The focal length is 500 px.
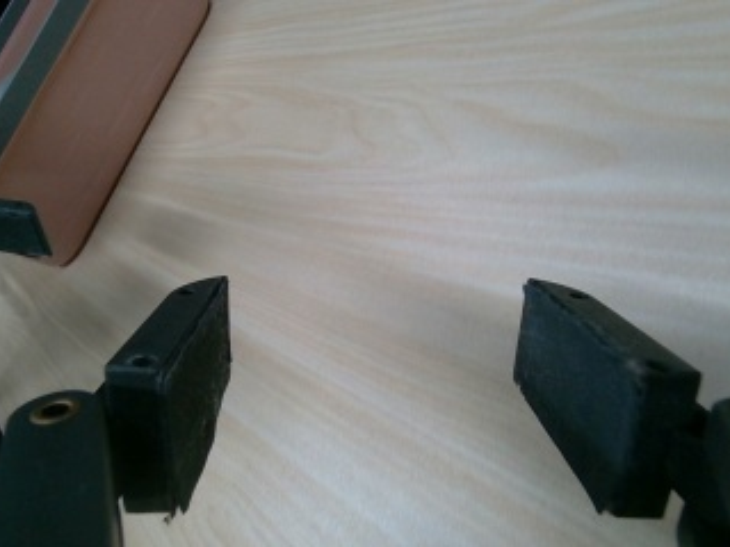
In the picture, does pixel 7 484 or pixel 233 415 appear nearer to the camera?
pixel 7 484

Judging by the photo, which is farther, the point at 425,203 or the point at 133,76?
the point at 133,76

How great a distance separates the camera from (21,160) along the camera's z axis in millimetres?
301

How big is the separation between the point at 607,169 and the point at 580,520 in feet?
0.32

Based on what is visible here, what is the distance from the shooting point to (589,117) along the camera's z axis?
0.538ft

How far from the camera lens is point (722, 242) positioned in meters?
0.13

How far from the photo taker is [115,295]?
0.976ft

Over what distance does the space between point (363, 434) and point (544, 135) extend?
4.59 inches

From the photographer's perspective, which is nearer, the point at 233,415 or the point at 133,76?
the point at 233,415

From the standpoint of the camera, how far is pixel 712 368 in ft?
0.40

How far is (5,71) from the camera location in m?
0.42

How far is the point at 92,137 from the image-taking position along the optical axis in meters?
0.33

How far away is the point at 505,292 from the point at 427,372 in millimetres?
35

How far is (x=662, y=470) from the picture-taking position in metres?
0.07

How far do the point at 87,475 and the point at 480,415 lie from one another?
116mm

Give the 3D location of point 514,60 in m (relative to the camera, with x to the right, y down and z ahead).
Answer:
(0.056, -0.080, 0.190)

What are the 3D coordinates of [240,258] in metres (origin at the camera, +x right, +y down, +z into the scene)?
(-0.061, -0.007, 0.239)

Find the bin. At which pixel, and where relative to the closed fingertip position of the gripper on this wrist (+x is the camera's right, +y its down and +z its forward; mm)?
(106, 126), offset (-184, -111, 226)
